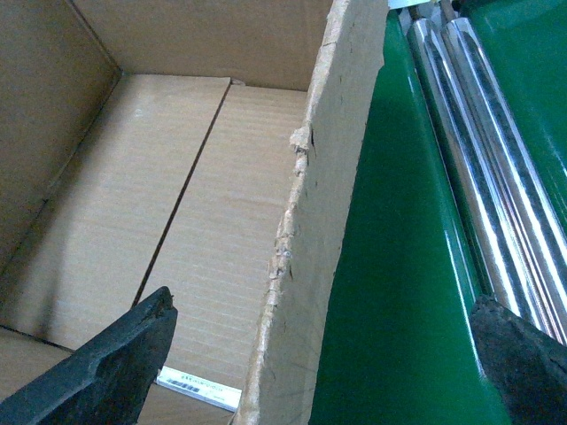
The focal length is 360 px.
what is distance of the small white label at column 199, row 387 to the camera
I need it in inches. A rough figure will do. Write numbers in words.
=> Ten inches.
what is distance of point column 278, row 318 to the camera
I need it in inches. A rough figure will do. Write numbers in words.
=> Four inches.
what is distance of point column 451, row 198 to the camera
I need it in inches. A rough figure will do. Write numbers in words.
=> Thirteen inches.
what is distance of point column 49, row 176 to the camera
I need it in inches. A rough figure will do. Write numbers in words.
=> Fourteen inches.
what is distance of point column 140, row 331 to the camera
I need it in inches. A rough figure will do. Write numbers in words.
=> Three inches.
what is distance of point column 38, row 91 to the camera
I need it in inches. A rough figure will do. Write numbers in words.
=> Thirteen inches.
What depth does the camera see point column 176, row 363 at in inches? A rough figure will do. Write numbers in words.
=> Ten inches.
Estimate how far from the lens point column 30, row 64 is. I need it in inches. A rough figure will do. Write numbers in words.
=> Thirteen inches.
